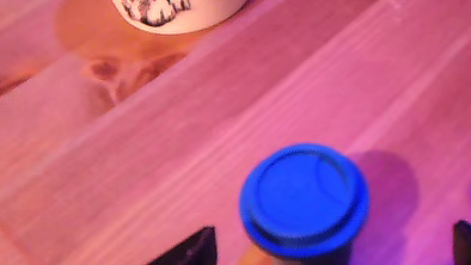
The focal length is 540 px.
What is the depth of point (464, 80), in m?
0.228
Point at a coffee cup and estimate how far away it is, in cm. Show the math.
Position in the image: (305, 195)
Edges: (242, 192), (358, 233)
Size in the image = √((358 − 242)² + (233 − 192)²) = 123 px
True size ≈ 3.4 cm
Depth = focal length × true size / size in the image = 540 × 3.4 / 123 = 14.9 cm
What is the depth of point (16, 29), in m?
0.272
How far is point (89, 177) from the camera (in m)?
0.209
